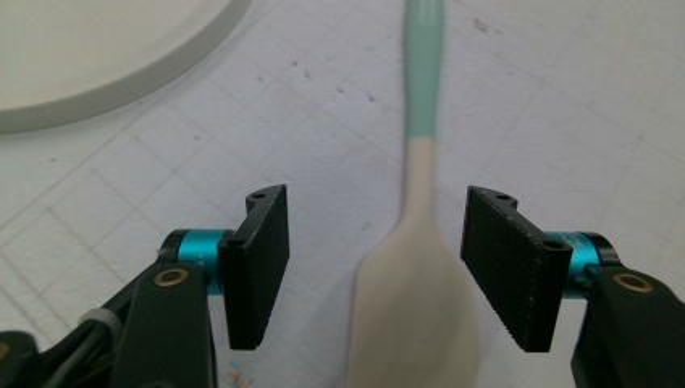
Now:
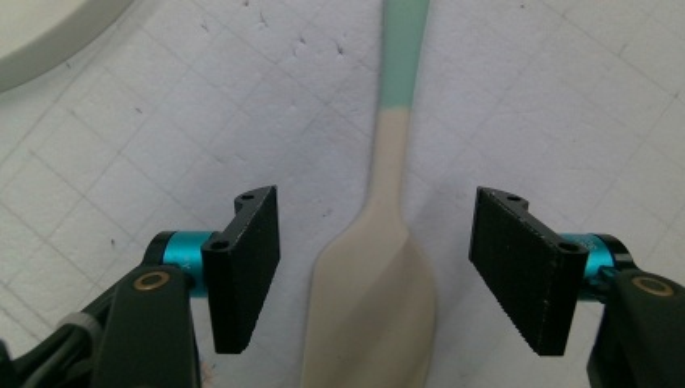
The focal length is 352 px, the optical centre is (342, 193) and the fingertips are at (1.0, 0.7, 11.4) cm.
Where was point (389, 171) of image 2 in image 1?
[420, 189]
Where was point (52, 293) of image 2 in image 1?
[88, 302]
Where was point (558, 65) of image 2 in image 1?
[545, 114]
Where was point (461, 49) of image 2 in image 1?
[468, 100]
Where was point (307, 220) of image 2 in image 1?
[348, 232]
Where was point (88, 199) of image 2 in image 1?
[139, 212]
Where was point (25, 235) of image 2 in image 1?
[70, 244]
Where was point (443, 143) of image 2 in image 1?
[462, 169]
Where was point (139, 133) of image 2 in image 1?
[195, 156]
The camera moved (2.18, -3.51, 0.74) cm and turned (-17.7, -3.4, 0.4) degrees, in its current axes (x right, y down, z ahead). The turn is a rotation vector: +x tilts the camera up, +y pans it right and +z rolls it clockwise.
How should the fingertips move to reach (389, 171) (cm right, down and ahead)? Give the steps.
Same point in image 1: (420, 189)
Lens distortion: small
Corrected for the turn = (420, 189) rotated by (17.7, 3.4, -0.4) degrees = (447, 75)
Shift in y = 75 - 171 = -96 px
Pixels from centre = 75 - 193 = -118 px
Depth = (focal length · move down - pixels from centre · move ahead) / shift = (352 · (-3.51) - (-118) · 0.74) / (-96) = (-1235.52 - (-87.32)) / (-96) = -1148.2 / (-96) = 12.0 cm
Right of the camera = (x - centre x) · depth / focal length = (389 - 342) · 12.0 / 352 = 1.6 cm
Down from the camera = (y - centre y) · depth / focal length = (171 - 193) · 12.0 / 352 = -0.8 cm
Offset = (right, down, depth) - fingertips = (1.6, -0.8, 12.0) - (1.0, 0.7, 11.4) = (0.6, -1.5, 0.6) cm
Between the fingers? maybe
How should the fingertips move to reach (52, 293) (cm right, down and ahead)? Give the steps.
Same point in image 1: (88, 302)
Lens distortion: small
Corrected for the turn = (88, 302) rotated by (17.7, 3.4, -0.4) degrees = (129, 190)
Shift in y = 190 - 293 = -103 px
Pixels from centre = 190 - 193 = -3 px
Depth = (focal length · move down - pixels from centre · move ahead) / shift = (352 · (-3.51) - (-3) · 0.74) / (-103) = (-1235.52 - (-2.22)) / (-103) = -1233.3 / (-103) = 12.0 cm
Right of the camera = (x - centre x) · depth / focal length = (52 - 342) · 12.0 / 352 = -9.9 cm
Down from the camera = (y - centre y) · depth / focal length = (293 - 193) · 12.0 / 352 = 3.4 cm
Offset = (right, down, depth) - fingertips = (-9.9, 3.4, 12.0) - (1.0, 0.7, 11.4) = (-10.9, 2.7, 0.6) cm
Between the fingers? no
